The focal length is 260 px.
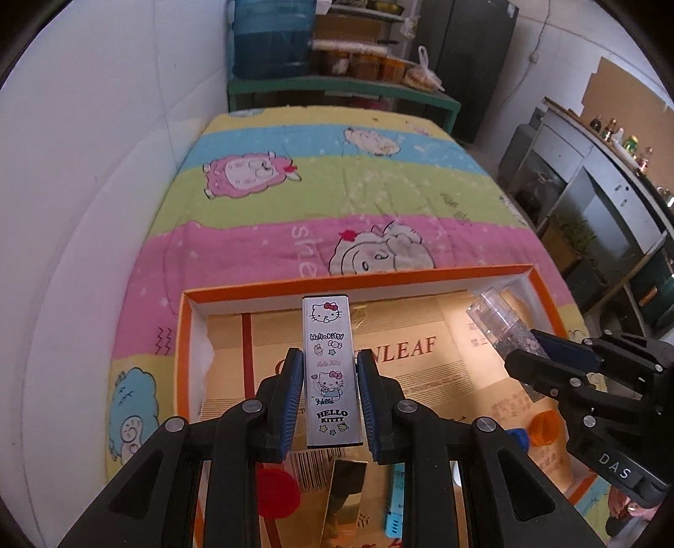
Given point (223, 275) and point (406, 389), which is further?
point (223, 275)

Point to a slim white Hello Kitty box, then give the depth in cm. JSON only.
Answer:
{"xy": [330, 371], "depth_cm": 11.7}

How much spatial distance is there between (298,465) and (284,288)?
0.354 ft

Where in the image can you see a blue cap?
[517,436]

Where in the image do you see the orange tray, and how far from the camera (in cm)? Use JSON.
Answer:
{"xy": [358, 283], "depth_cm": 17.2}

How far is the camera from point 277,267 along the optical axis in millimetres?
205

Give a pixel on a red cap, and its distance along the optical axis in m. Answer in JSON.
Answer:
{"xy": [276, 493], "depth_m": 0.103}

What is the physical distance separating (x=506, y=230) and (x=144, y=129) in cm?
45.9

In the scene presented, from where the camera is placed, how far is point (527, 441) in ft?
0.405

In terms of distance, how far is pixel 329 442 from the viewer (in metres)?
0.099

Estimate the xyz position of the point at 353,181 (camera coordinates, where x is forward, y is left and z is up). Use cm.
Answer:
(28.7, -2.5, 12.7)

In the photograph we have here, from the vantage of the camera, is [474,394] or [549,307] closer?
[474,394]

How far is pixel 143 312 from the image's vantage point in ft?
0.550

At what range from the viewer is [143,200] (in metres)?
0.214

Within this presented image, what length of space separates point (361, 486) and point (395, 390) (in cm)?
6.7

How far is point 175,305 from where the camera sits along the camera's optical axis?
0.174 metres

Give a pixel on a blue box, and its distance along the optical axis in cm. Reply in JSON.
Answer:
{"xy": [394, 502], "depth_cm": 10.8}

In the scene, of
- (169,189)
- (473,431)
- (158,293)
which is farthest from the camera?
(169,189)

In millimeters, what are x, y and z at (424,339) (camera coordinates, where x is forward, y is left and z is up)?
(179, -68, -37)

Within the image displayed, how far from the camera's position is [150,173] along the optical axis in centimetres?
22.3

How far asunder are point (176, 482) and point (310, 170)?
1.030 feet

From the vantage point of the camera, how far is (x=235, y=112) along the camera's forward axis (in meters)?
0.421

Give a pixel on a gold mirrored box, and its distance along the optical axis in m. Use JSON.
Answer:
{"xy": [343, 497], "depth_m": 0.102}
